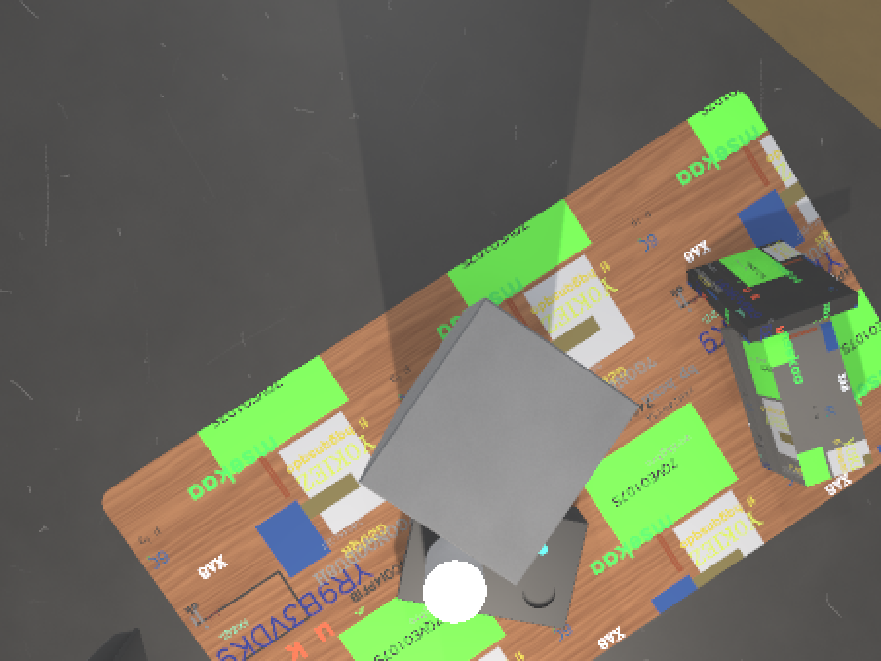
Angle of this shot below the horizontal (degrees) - 89°
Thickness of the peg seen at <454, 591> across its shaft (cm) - 3.3 centimeters
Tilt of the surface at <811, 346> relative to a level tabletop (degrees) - 0°
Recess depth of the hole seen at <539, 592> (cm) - 0.3 centimeters
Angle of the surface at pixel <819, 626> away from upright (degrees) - 90°
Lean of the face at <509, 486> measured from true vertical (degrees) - 90°
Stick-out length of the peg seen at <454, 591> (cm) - 4.7 centimeters
